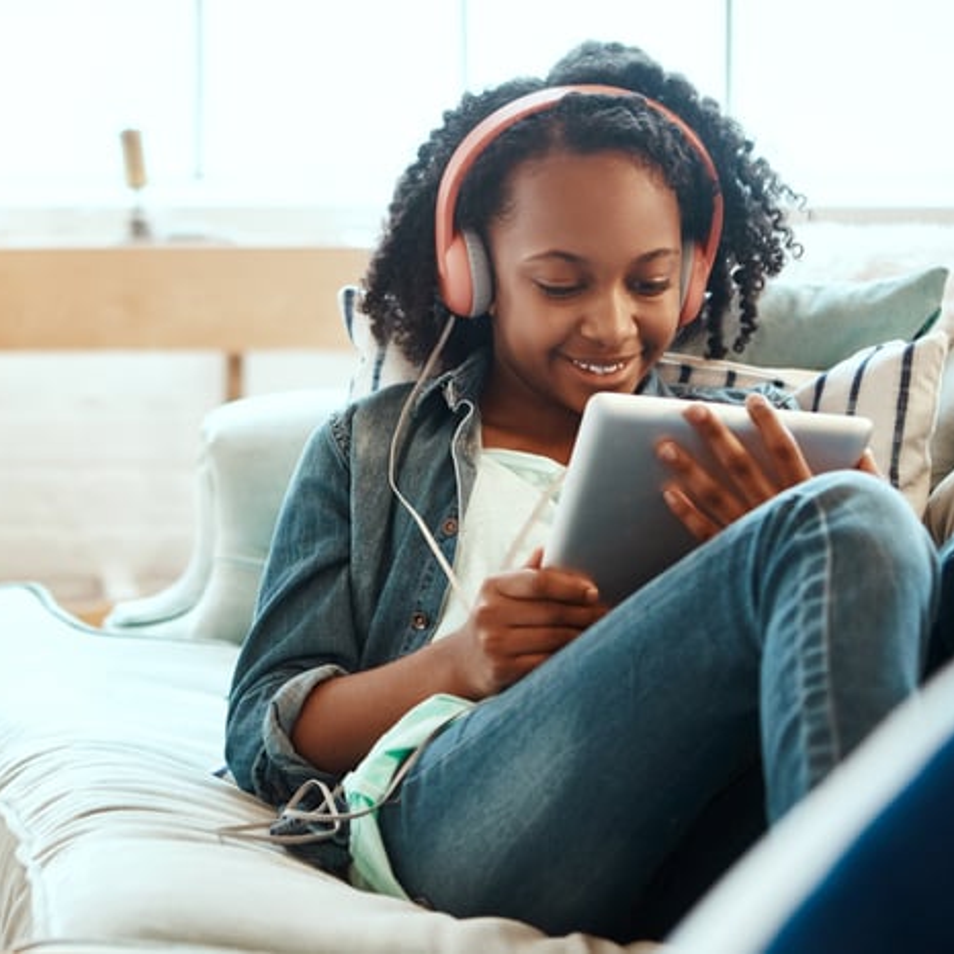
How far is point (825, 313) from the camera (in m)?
2.235
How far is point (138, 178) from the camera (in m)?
3.330
